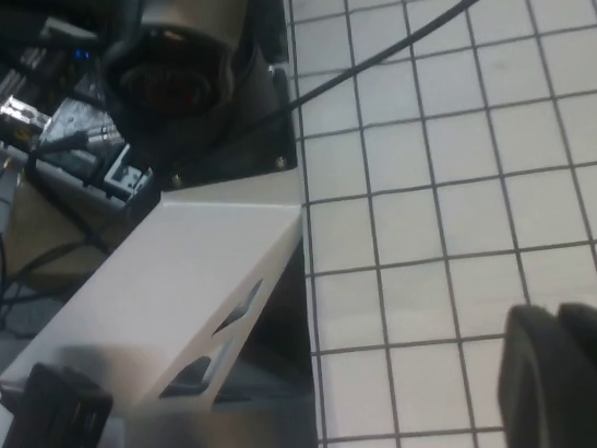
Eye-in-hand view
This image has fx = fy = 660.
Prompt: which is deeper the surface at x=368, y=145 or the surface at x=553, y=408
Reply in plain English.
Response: The surface at x=368, y=145 is farther.

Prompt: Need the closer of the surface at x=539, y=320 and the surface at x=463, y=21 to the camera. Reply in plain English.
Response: Closer: the surface at x=539, y=320

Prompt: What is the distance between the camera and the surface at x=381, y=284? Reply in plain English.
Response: Estimated at 39.4 cm.

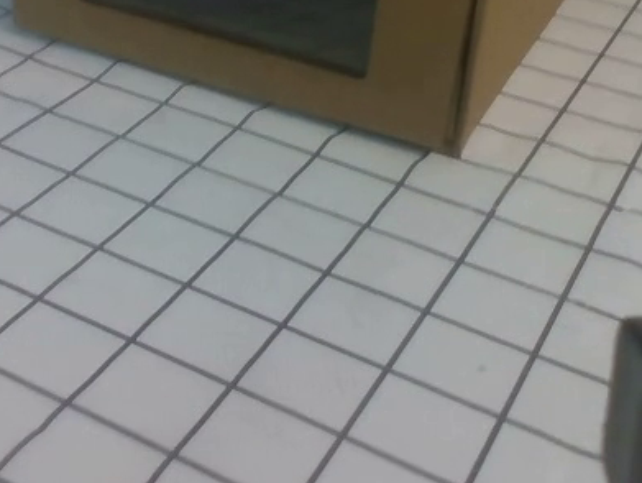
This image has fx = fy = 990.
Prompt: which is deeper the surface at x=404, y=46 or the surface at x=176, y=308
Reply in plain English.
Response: The surface at x=404, y=46 is farther.

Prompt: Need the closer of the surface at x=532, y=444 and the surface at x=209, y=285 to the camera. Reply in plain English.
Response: Closer: the surface at x=532, y=444

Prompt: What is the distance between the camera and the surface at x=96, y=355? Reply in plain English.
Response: Estimated at 39.4 cm.

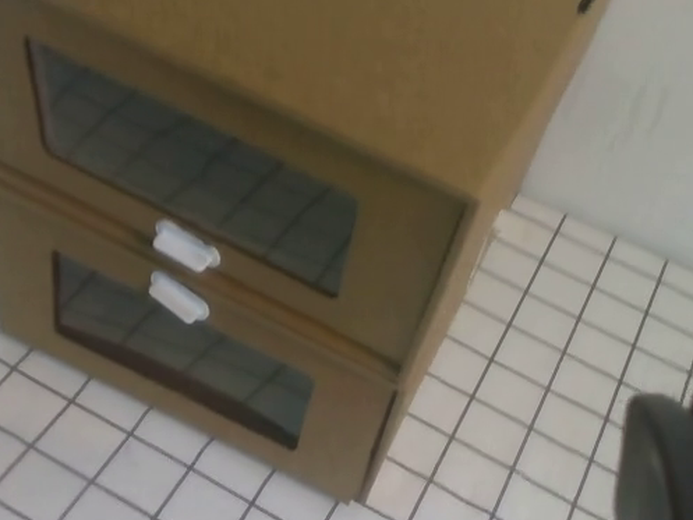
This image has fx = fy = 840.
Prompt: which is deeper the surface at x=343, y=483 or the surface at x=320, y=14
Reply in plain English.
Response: The surface at x=343, y=483 is farther.

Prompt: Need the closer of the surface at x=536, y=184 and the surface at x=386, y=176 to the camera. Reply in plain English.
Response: Closer: the surface at x=386, y=176

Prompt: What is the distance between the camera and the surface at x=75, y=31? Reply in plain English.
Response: Estimated at 39.4 cm.

